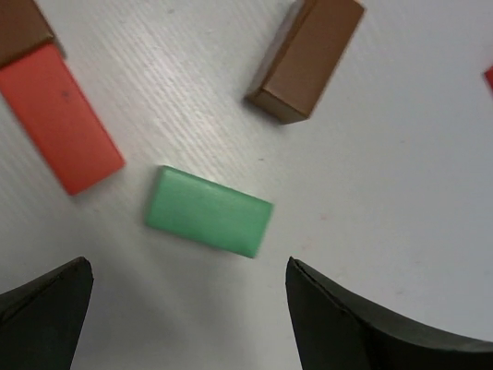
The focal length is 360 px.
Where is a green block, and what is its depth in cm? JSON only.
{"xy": [209, 210], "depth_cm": 17.4}
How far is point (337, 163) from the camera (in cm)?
21.3
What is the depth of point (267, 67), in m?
0.175
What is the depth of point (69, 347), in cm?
12.6
